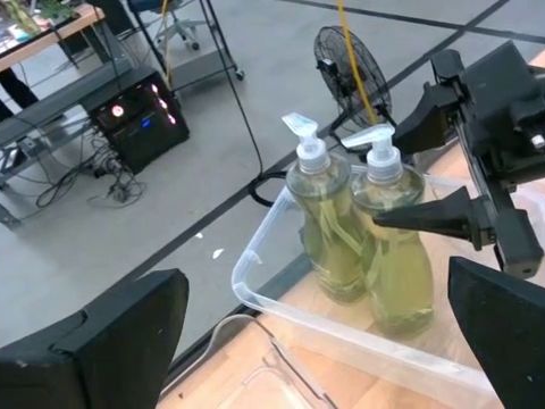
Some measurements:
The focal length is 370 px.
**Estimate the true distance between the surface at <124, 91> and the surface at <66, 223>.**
roughly 2.8 feet

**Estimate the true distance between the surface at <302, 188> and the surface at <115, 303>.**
roughly 0.9 feet

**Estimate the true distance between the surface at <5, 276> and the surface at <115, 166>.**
roughly 2.9 feet

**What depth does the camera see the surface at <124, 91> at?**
roughly 7.1 feet

